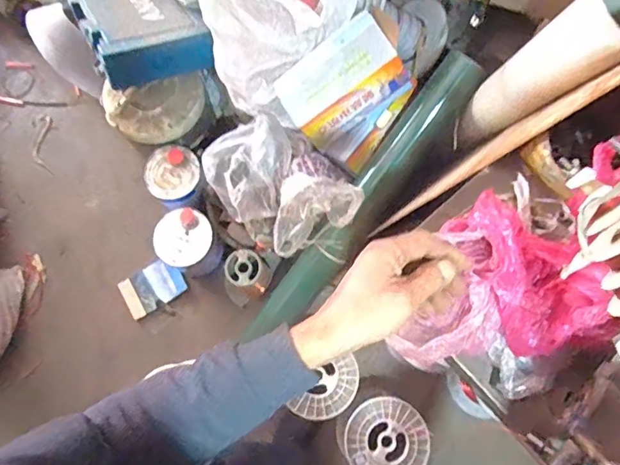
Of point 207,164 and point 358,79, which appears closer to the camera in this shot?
point 358,79

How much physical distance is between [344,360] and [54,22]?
134.1 centimetres

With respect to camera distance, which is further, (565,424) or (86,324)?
(86,324)

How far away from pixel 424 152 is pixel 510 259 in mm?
631

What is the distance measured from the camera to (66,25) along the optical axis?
4.996 feet

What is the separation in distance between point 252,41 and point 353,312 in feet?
2.92

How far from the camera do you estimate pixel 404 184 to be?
45.87 inches

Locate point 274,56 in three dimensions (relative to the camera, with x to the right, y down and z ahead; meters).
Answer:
(-0.081, -0.403, 1.099)

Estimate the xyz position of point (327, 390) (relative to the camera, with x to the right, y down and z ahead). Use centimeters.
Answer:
(4.5, 39.9, 121.7)

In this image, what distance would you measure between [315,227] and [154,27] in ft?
2.43

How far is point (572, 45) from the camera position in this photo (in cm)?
70.1

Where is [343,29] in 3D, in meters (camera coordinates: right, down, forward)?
(0.074, -0.447, 1.061)

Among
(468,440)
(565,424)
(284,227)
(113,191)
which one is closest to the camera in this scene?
(565,424)

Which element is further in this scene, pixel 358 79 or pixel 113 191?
pixel 113 191

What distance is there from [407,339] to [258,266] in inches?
28.50

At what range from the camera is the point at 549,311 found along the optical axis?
0.60 m

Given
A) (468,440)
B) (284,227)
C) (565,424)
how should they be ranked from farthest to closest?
(468,440) > (284,227) > (565,424)

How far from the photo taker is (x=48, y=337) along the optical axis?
1.55 m

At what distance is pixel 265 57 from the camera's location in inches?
43.07

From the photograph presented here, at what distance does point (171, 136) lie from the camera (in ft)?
4.59

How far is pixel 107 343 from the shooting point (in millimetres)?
1526

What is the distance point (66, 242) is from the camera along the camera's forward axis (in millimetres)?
1650

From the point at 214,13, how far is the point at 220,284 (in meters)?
0.79
